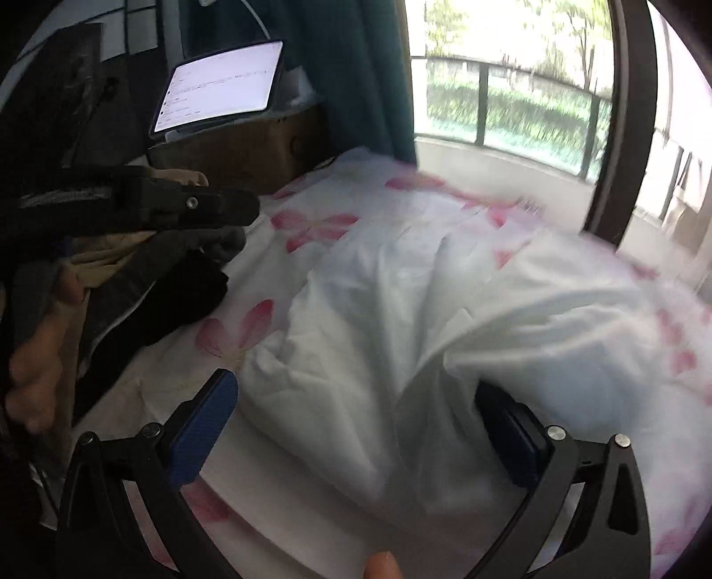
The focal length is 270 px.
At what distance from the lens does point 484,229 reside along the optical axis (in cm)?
29.2

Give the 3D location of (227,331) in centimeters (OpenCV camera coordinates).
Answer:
(-10.0, 2.7, 20.3)

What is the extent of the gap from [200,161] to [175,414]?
1.422ft

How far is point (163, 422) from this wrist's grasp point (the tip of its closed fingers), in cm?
14.1

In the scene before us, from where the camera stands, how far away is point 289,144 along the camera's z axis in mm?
348

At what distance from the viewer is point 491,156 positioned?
1.376m

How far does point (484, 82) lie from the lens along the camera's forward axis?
3.761 feet

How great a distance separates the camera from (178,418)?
0.071 meters

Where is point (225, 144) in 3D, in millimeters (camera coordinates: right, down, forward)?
(-193, -230, 338)

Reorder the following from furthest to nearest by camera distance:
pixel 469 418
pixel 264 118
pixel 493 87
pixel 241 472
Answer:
pixel 493 87
pixel 264 118
pixel 241 472
pixel 469 418

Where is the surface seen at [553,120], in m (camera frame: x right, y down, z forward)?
(1.200, -1.057, 1.053)

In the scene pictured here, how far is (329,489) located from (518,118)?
190.4cm

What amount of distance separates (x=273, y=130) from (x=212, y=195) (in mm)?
291

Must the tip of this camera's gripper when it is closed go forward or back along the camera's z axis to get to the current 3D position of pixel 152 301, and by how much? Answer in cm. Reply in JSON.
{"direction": "forward", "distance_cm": 4.9}

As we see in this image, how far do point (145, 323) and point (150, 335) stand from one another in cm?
1.1

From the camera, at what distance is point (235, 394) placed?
4.07 inches

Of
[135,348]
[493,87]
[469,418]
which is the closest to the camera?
[469,418]

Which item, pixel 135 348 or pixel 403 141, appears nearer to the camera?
pixel 135 348

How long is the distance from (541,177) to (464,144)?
54.9cm

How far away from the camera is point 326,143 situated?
1.438 ft

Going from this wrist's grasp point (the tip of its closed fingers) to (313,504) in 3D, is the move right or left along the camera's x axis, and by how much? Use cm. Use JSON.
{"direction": "left", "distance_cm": 2.2}

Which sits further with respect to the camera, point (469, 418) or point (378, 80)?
point (378, 80)

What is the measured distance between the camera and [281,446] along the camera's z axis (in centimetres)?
13.5

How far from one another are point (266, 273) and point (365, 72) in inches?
12.93

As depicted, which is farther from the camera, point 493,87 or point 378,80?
point 493,87

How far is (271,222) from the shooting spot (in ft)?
1.007

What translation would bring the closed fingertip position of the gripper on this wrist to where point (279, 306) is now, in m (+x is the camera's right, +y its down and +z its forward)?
(-0.062, -0.029, 0.093)
